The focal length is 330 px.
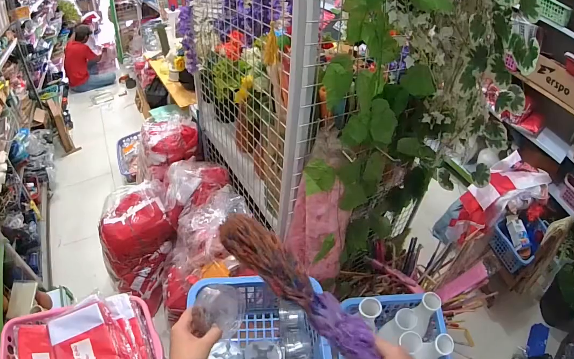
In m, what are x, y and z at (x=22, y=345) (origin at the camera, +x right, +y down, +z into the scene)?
(-0.668, 0.453, 0.577)

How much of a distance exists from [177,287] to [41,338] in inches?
25.77

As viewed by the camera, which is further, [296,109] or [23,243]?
[23,243]

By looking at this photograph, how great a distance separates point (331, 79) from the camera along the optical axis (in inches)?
25.44

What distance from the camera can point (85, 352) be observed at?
0.59 meters

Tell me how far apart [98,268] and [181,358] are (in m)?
1.87

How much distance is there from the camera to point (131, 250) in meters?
1.38

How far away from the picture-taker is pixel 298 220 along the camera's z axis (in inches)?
36.35

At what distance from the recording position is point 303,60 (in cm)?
65.5

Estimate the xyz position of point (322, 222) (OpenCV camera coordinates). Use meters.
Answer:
(0.094, 0.112, 0.865)

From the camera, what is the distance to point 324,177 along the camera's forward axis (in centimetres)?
78.1

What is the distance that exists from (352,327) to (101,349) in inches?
22.65

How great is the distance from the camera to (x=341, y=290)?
110.6 cm

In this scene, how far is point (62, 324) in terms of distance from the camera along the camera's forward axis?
0.62 meters

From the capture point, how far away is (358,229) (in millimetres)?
941

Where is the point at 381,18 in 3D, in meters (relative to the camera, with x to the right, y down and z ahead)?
(0.213, -0.335, 0.623)

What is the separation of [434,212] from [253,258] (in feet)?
6.32

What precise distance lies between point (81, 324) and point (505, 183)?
6.877 ft

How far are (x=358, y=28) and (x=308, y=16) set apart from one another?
102 millimetres
